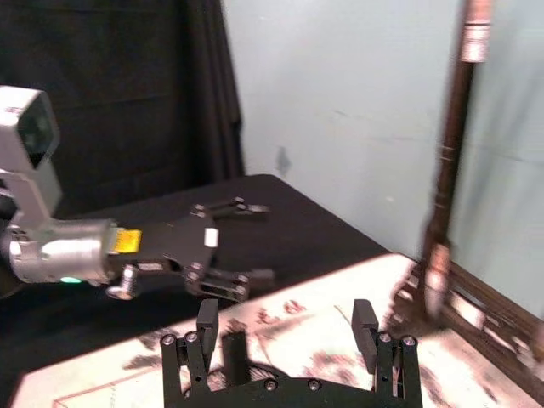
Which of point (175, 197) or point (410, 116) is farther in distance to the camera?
point (175, 197)

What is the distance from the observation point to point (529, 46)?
278mm

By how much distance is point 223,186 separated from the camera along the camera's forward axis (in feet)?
2.510

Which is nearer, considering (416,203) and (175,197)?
(416,203)

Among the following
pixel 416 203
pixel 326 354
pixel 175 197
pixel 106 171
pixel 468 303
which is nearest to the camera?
pixel 468 303

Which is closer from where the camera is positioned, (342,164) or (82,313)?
(82,313)

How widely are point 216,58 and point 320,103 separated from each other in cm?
37.5

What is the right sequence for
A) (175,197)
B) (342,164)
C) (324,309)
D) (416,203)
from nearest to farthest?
1. (324,309)
2. (416,203)
3. (342,164)
4. (175,197)

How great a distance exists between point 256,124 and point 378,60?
45.1 cm

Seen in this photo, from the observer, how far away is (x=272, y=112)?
753mm

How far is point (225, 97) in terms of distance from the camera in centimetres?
87.0

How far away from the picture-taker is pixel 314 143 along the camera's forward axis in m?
0.623

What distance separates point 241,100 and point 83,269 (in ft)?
2.319

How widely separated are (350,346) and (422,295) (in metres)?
0.094

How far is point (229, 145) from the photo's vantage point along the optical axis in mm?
916

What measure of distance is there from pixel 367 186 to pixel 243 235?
21.5 cm

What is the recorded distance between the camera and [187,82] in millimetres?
854

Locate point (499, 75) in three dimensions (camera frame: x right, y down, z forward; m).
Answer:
(0.210, -0.118, 0.304)

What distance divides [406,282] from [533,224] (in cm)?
13.0

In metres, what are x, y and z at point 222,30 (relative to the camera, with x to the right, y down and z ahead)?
(-0.117, -0.427, 0.815)

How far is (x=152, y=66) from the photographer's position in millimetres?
794

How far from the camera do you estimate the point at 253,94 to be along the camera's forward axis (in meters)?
0.822

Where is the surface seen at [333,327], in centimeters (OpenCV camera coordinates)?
(7.0, 13.6, 36.6)
